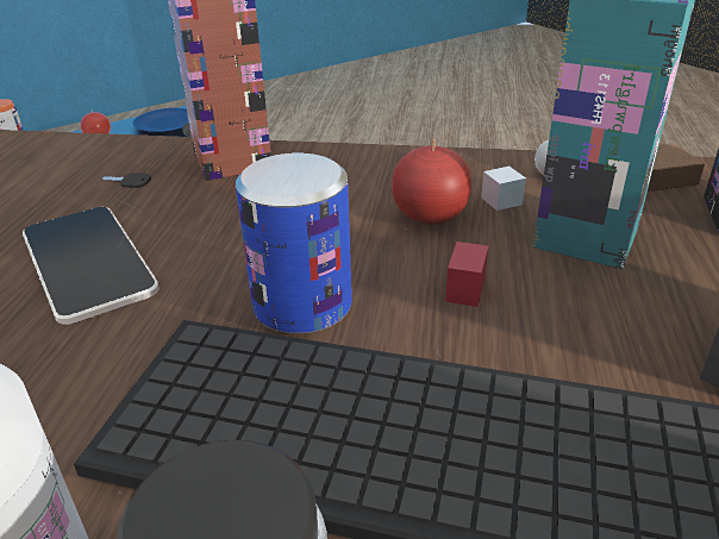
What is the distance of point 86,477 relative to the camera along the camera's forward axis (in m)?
0.367

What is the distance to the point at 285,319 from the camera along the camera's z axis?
1.500 ft

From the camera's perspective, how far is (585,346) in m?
0.452

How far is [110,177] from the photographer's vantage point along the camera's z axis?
67.9 cm

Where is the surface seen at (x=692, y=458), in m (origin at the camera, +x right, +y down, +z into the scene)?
(0.176, 0.100, 0.351)

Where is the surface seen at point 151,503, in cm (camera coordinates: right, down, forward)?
(-6.7, 7.6, 21.3)

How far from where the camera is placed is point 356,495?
1.102 feet

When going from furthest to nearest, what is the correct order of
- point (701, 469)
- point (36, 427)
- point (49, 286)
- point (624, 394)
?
1. point (49, 286)
2. point (624, 394)
3. point (701, 469)
4. point (36, 427)

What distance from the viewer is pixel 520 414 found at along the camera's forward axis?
0.383 metres

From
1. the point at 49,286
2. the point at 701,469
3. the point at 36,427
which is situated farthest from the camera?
the point at 49,286

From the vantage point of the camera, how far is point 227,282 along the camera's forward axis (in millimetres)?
524

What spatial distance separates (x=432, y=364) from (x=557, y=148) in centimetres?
20.2

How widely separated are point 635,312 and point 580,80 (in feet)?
0.564

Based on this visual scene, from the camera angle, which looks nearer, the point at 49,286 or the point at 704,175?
the point at 49,286

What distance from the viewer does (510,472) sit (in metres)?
0.346

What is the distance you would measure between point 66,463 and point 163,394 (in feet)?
0.213

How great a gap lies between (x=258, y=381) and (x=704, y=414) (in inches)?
10.23

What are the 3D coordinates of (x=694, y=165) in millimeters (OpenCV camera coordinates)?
(319, -99, 629)

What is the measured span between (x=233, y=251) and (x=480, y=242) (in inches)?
8.31

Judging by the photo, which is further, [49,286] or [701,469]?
[49,286]

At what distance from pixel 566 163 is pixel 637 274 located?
0.106 meters

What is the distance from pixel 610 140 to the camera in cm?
48.0

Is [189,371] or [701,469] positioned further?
[189,371]
